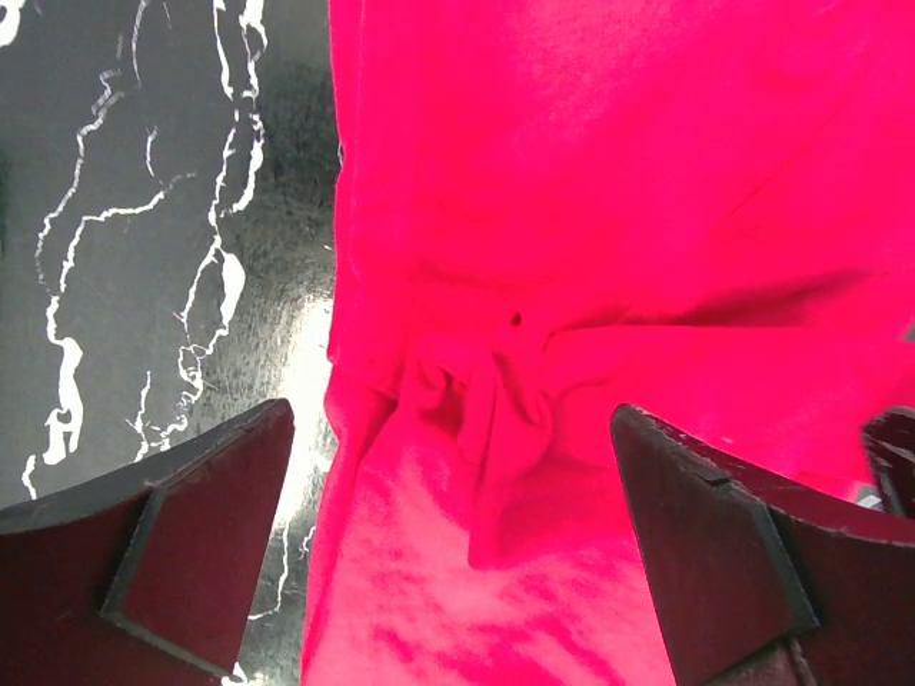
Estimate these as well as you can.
Which side would I find the red cloth at pixel 644,203 on relative to my fingers, left or right?
right

Ignoring left-right and up-down, how far ahead of the fingers along the approach axis is the red cloth at pixel 644,203 (centimetres)?
8.0 cm

